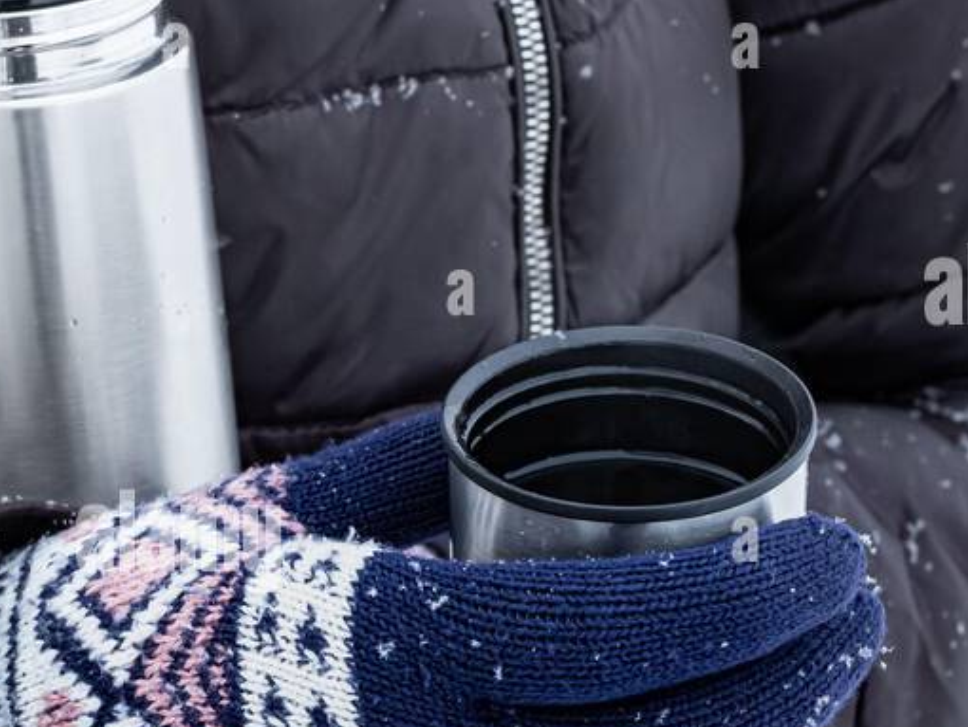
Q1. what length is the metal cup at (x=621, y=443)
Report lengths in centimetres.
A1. 7.3 centimetres

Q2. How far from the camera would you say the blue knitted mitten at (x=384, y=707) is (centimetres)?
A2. 74.0 centimetres

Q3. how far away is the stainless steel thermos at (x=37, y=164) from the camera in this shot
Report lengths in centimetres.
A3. 77.1 centimetres

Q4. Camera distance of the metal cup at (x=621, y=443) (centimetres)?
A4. 75.1 centimetres

